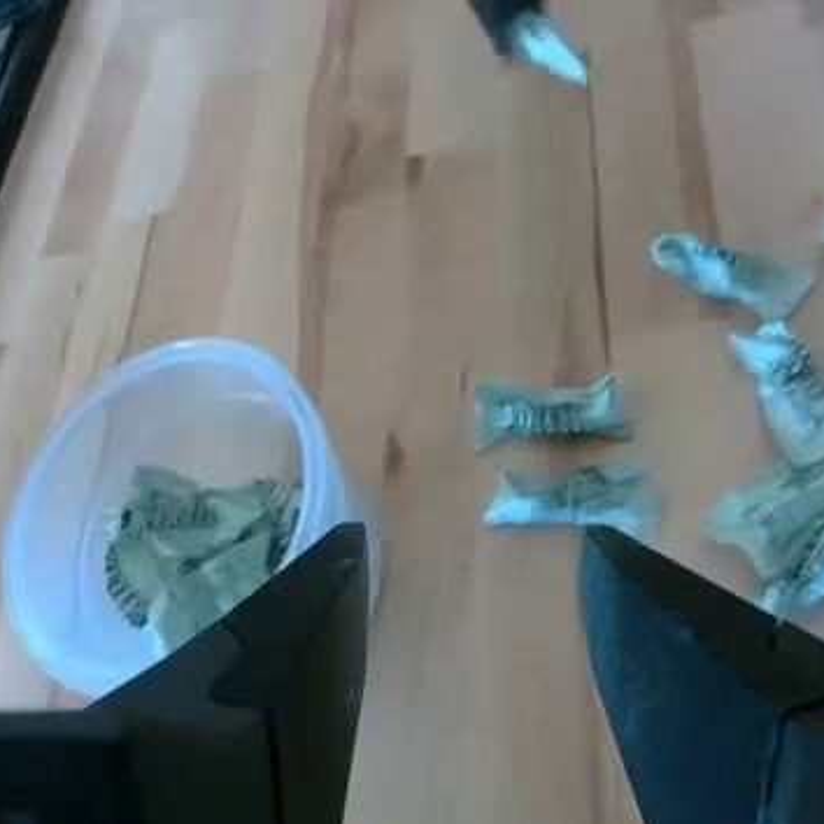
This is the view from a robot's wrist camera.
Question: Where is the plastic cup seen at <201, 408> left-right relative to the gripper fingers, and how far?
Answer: 7.8 cm to the left.

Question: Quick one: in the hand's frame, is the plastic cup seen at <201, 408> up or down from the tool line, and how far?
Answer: Go 2.4 cm down.

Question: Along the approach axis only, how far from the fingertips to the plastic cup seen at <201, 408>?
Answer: 13.8 cm along the approach axis.

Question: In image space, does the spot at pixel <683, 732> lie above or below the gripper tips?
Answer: In the photo, the spot at pixel <683, 732> is below the gripper tips.

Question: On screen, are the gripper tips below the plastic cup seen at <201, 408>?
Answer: Yes.

